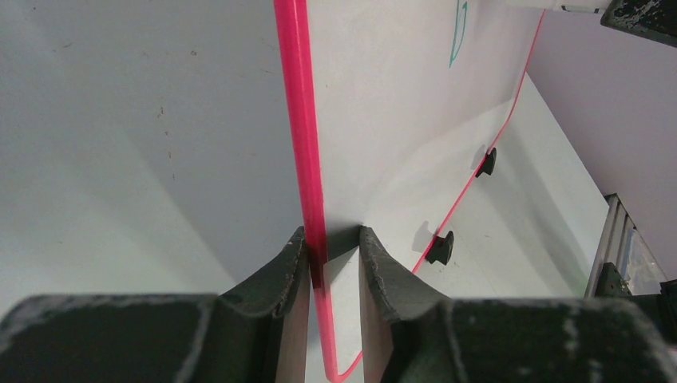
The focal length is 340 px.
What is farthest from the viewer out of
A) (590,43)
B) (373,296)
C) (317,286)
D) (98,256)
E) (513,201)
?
(590,43)

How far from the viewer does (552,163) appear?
1.811 feet

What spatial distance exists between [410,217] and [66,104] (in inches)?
8.30

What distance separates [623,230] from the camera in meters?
0.61

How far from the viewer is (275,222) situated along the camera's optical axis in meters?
0.24

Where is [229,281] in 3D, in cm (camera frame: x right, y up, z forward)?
(-6.9, -5.6, 21.4)

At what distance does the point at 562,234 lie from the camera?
49.1 cm

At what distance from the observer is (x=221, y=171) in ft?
0.77

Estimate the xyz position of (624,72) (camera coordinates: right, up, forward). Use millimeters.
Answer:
(477, 201, 572)

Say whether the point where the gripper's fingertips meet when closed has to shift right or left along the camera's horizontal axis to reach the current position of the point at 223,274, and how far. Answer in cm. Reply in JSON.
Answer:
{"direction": "left", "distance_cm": 7.1}

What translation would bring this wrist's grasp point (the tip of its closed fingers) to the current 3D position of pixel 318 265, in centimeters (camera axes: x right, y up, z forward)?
(-0.7, -0.8, -2.3)

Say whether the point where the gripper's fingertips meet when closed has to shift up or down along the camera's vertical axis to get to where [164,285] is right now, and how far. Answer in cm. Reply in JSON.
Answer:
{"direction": "down", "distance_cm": 3.4}

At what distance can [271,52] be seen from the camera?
29.5 cm

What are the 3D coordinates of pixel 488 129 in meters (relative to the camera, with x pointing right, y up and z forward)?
(0.146, 0.062, 0.340)

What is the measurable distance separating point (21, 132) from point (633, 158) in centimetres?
82.7

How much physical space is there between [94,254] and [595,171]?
31.34 inches

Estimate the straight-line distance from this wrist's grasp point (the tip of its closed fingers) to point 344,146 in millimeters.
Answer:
50

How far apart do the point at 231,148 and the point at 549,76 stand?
642 mm

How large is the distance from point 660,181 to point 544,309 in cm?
79.8

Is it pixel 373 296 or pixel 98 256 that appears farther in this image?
pixel 98 256

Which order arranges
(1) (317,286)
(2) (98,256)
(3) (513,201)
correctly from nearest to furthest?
(1) (317,286)
(2) (98,256)
(3) (513,201)

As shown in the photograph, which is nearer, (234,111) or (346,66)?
(346,66)

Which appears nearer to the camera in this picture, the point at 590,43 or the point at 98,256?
the point at 98,256

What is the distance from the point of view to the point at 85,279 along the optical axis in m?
0.17

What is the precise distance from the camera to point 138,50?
0.752 feet

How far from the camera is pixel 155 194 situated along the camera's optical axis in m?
0.21

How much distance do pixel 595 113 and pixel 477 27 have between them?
585 mm
